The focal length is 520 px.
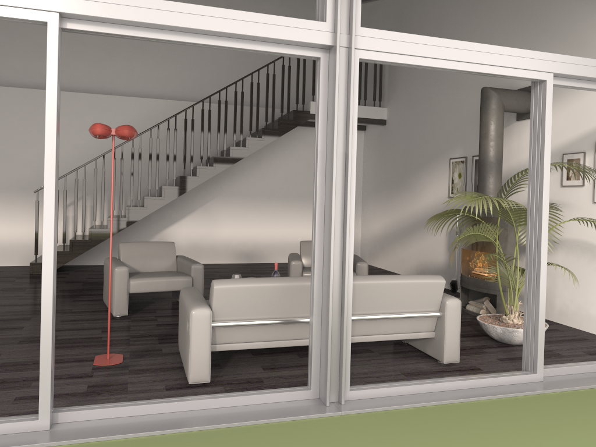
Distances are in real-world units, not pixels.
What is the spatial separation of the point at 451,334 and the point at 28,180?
7594 mm

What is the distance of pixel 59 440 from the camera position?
103 inches

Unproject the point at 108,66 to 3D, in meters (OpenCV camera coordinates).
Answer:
(-3.68, -2.66, 10.02)

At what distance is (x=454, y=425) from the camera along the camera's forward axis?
297 centimetres

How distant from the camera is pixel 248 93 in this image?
35.6 feet

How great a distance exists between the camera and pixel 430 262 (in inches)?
318

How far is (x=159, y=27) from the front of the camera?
9.49 feet

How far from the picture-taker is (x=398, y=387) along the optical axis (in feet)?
11.0

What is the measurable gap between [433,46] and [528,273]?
178 cm

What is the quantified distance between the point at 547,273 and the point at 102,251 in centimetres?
709

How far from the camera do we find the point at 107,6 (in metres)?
2.76

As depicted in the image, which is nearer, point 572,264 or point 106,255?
point 572,264

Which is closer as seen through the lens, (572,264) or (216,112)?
(572,264)

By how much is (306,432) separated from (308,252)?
4005 mm

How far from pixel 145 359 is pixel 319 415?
1619 mm

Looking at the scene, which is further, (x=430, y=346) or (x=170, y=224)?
(x=170, y=224)

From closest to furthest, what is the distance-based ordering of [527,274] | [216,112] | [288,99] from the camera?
[527,274] → [288,99] → [216,112]

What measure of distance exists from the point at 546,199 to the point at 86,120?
776 cm

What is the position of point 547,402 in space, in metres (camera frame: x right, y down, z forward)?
(1.62, 1.29, 3.35)

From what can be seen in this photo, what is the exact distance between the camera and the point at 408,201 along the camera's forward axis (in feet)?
28.7

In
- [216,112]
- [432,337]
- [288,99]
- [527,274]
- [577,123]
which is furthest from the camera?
[216,112]

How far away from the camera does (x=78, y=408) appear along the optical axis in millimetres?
2879

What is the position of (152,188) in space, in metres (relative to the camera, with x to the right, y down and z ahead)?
(-2.63, -0.27, 9.34)
